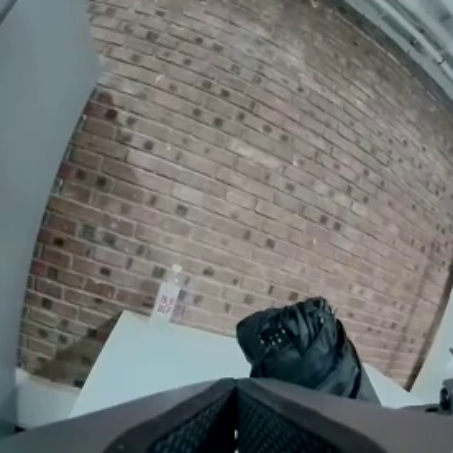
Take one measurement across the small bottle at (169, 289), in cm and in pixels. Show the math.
Physical size ≈ 18.9 cm
Endpoints: (159, 321), (178, 265)
Size in the image = sqrt((178 - 159)^2 + (321 - 265)^2) = 59 px
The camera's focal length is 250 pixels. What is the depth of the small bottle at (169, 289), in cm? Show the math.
Depth = focal length * physical size / size in the image = 250 * 18.9 / 59 = 80.1 cm
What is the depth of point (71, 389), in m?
0.802
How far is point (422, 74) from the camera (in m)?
1.078
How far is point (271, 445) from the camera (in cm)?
7.9
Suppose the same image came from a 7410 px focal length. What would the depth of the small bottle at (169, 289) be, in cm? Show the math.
Depth = focal length * physical size / size in the image = 7410 * 18.9 / 59 = 2373.7 cm
